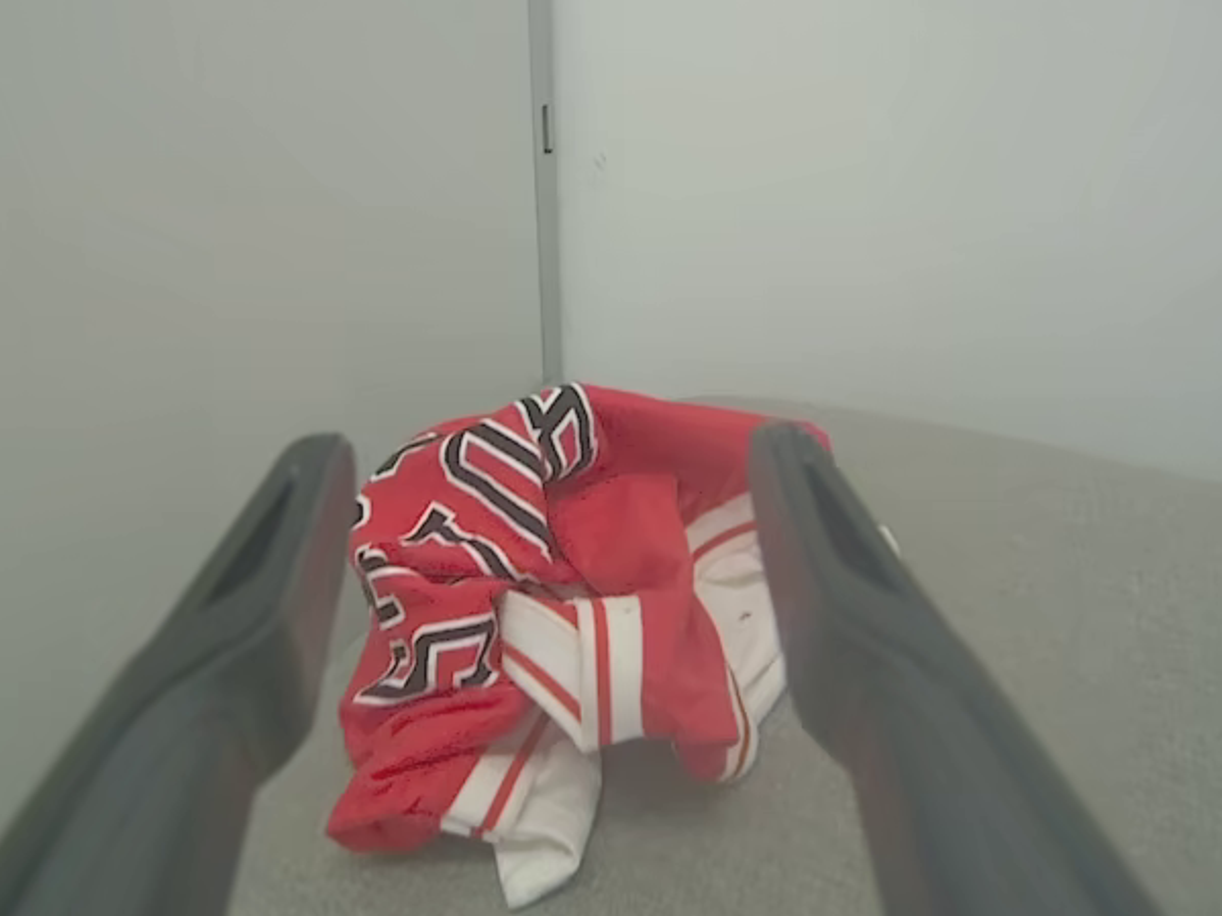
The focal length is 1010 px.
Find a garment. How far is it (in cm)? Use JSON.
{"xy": [555, 543], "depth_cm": 32.7}
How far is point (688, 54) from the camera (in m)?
0.703
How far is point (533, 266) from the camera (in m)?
0.776
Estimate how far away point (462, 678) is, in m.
0.296
